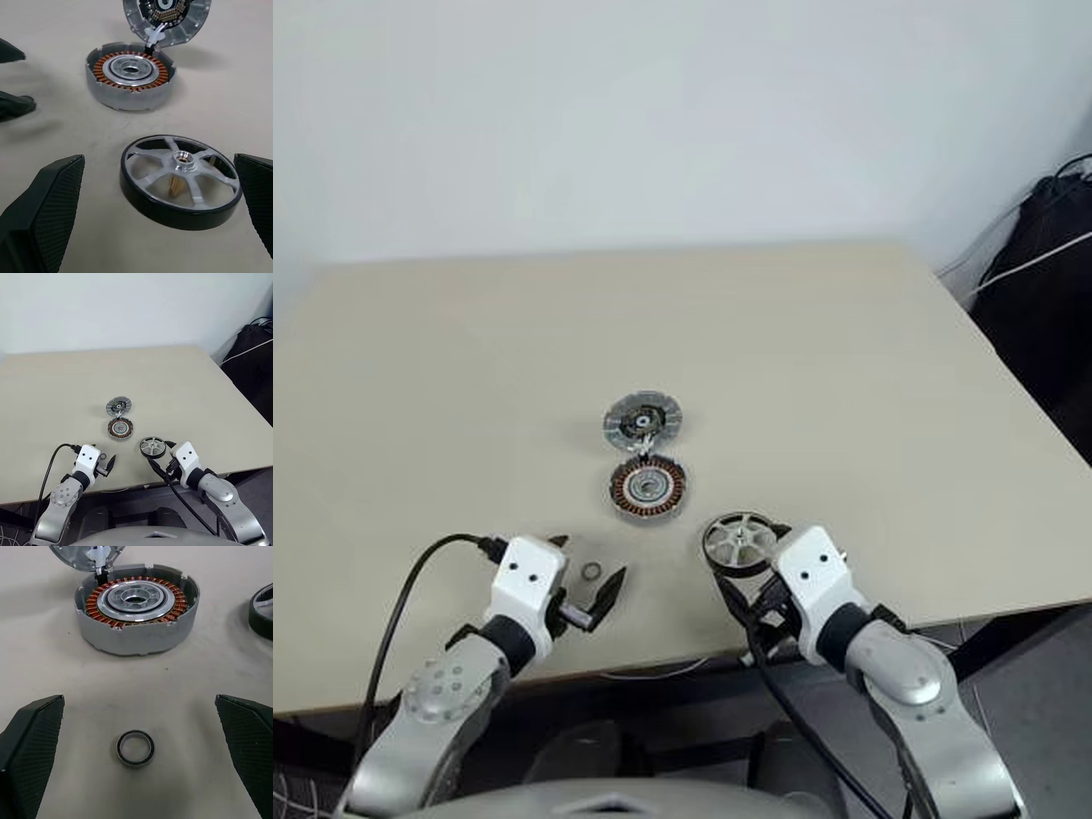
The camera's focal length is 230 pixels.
[request] How far back from the lens is the spot at pixel [235, 662]?
[reply] 15.4 centimetres or so.
[request] How far back from the lens is the spot at pixel [11, 756]?
[reply] 5.7 centimetres or so.
[request] How far back from the lens is the spot at pixel [148, 752]?
[reply] 11.3 centimetres or so.
[request] How far back from the lens is the spot at pixel [79, 621]?
[reply] 16.1 centimetres or so.
[request] How far back from the lens is the spot at pixel [168, 606]?
[reply] 16.0 centimetres or so.
[request] How far back from the lens is the spot at pixel [128, 750]?
[reply] 11.4 centimetres or so.
[request] Please compute the straight-line distance between the spot at pixel [79, 621] and the spot at pixel [148, 752].
[reply] Roughly 10.4 centimetres in a straight line.
